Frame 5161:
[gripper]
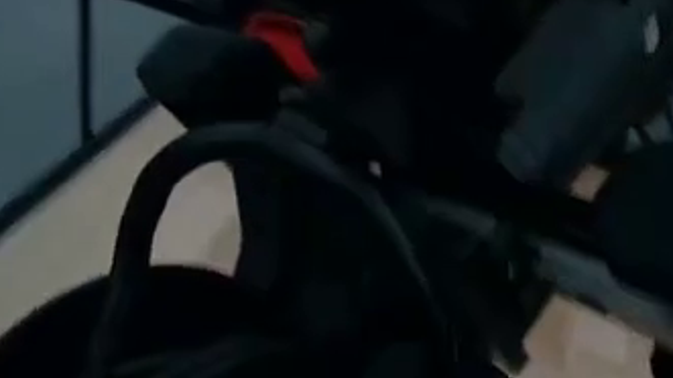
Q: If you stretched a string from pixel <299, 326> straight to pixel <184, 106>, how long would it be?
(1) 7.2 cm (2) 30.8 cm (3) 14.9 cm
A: (1)
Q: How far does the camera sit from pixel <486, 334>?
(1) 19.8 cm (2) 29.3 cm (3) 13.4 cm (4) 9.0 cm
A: (3)
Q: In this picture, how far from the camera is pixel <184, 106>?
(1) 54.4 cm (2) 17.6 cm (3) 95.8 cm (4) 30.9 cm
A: (2)
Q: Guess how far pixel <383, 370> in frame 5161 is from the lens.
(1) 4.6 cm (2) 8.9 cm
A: (2)
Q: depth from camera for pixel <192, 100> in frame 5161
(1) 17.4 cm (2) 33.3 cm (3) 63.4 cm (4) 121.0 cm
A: (1)
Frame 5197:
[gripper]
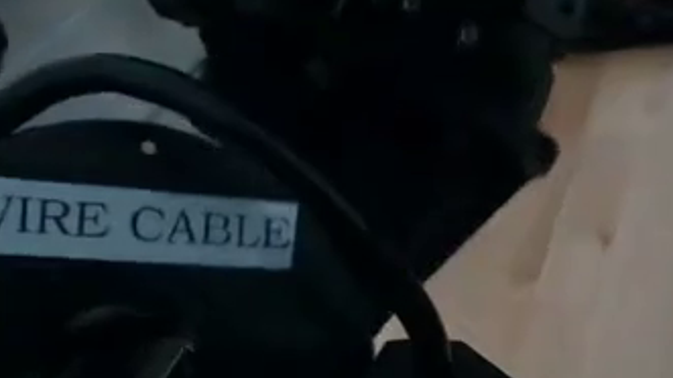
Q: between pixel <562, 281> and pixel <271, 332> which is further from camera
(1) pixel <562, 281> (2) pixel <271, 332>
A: (1)
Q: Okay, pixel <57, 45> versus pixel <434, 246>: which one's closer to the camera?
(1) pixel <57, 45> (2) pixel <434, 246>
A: (2)
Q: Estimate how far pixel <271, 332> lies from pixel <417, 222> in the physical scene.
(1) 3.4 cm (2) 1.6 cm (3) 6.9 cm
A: (1)
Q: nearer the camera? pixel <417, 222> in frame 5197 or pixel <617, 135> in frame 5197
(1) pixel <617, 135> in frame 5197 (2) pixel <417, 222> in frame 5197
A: (2)
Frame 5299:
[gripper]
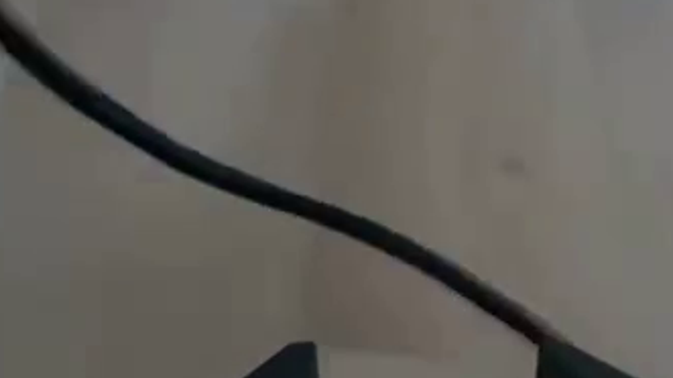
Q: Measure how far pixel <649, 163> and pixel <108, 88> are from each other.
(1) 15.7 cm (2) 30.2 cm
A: (1)
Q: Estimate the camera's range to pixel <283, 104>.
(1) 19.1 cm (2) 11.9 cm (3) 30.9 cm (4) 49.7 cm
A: (1)
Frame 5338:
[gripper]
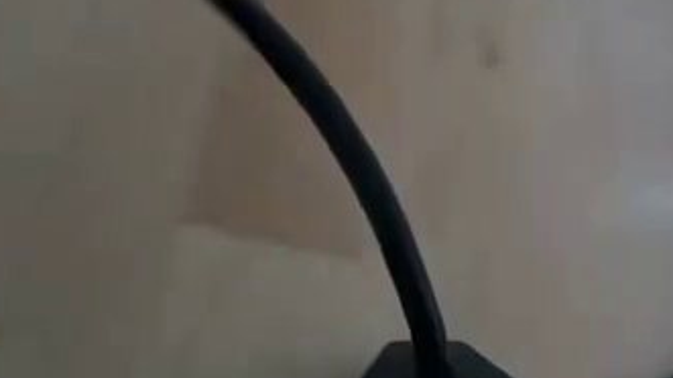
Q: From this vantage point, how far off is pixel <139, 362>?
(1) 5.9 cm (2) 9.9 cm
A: (2)
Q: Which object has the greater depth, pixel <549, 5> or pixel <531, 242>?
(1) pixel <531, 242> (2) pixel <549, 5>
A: (2)
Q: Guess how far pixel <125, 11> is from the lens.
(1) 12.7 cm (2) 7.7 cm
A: (1)
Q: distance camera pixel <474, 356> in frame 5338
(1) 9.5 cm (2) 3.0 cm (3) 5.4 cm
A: (1)
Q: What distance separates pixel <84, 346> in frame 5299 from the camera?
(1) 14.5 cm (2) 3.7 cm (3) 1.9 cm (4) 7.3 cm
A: (1)
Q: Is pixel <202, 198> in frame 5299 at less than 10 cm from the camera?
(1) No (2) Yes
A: (1)
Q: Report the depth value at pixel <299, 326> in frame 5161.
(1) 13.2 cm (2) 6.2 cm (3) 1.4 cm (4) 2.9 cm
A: (1)
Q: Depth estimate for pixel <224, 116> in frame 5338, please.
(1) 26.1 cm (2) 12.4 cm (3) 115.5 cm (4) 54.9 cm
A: (2)
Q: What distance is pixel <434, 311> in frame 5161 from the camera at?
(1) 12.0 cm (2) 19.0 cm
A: (1)
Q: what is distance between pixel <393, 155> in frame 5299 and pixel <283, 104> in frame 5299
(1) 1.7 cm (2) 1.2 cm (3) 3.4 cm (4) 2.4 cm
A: (3)
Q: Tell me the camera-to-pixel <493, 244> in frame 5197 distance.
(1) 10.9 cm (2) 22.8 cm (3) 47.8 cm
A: (3)
